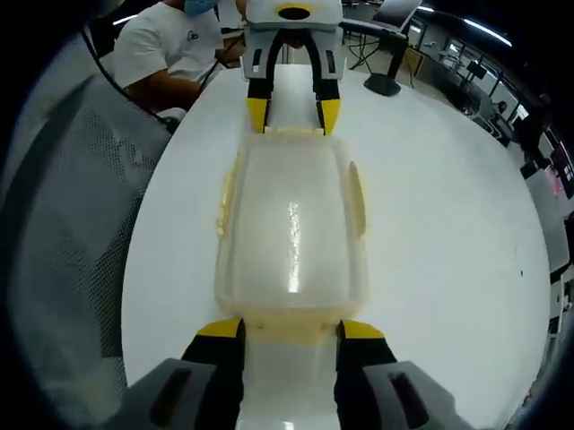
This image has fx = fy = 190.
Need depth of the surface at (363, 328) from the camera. Approximately 9.4 cm
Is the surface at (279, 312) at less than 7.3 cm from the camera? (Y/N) N
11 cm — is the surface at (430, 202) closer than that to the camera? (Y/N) N
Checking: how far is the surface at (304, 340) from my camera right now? Approximately 11.8 cm
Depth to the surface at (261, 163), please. Approximately 17.8 cm
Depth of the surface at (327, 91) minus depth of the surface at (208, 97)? Approximately -9.2 cm
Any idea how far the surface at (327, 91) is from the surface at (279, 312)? Approximately 20.4 cm
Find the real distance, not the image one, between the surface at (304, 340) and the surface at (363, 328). Approximately 4.6 cm
